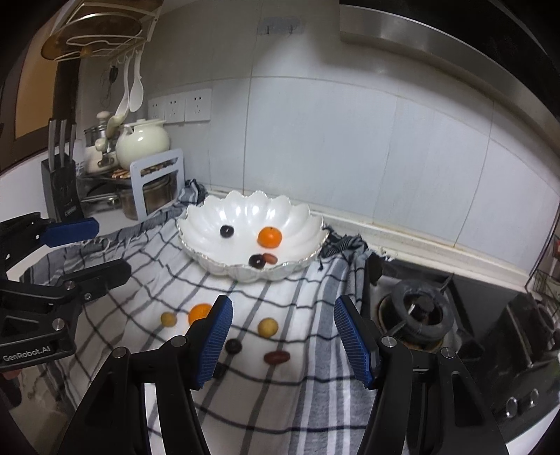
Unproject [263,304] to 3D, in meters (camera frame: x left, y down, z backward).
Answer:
(0.031, 0.097, -0.319)

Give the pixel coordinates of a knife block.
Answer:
[61, 189]

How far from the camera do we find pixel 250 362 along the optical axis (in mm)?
233

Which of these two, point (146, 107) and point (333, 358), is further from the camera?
point (146, 107)

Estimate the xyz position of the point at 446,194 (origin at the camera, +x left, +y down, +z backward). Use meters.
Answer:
(-0.390, -0.110, -0.399)

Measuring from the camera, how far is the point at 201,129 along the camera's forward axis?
49.6 cm

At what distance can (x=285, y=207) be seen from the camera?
1.662 ft

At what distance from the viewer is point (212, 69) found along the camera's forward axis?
40.1 centimetres

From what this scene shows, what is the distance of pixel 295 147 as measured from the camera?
18.23 inches

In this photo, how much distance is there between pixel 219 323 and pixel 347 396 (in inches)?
7.53

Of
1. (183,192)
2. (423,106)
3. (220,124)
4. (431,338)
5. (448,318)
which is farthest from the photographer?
(183,192)

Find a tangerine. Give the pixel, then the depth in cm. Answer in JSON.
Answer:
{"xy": [270, 237], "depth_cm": 41.8}

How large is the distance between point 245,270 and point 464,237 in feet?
1.82

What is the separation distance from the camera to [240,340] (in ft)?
0.85

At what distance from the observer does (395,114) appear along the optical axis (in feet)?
1.17

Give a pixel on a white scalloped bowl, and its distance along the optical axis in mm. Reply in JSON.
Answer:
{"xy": [301, 217], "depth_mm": 482}

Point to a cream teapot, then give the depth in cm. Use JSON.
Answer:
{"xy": [142, 142], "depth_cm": 40.6}

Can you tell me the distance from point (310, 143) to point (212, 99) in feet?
0.93

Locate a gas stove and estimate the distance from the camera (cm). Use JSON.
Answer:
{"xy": [417, 315], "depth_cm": 26.4}

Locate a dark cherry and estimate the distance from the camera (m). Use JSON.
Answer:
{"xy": [233, 347], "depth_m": 0.239}

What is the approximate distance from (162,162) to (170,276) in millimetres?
329

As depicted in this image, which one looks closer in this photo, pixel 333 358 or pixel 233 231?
pixel 333 358

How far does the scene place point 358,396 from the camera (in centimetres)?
18.2
